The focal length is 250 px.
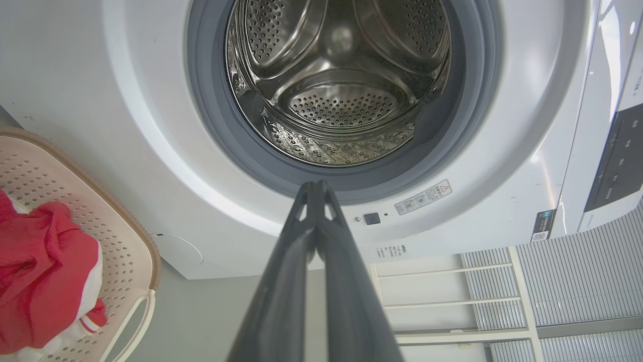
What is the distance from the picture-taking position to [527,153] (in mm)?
282

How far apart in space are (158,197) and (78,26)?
0.24 metres

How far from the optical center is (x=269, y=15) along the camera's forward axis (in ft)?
1.91

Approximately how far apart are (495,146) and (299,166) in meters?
0.28

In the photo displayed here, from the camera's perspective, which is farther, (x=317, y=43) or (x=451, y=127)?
(x=317, y=43)

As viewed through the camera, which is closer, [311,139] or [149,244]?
[149,244]

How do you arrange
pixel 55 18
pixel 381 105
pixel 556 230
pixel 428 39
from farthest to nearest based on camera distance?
pixel 381 105
pixel 428 39
pixel 556 230
pixel 55 18

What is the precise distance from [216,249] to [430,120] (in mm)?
425

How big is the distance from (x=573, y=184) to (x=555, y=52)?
0.582 ft

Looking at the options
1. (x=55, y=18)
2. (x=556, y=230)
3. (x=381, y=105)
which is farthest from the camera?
(x=381, y=105)

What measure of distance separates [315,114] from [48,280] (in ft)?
2.04

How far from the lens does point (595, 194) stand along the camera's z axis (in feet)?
1.01

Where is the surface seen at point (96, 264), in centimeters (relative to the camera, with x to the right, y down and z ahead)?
(-30.6, 12.4, 32.6)

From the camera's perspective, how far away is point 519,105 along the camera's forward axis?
26.5cm

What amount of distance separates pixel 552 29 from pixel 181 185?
0.48m

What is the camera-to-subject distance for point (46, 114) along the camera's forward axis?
1.059 feet

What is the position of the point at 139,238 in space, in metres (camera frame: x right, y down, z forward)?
(-0.276, 0.099, 0.373)

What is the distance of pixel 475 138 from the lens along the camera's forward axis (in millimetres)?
295

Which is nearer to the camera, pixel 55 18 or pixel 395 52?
pixel 55 18

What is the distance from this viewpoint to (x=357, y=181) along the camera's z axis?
1.240 feet

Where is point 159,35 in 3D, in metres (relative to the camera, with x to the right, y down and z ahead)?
(-0.178, -0.153, 0.267)

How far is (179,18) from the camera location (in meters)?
0.26

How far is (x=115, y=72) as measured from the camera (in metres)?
0.28
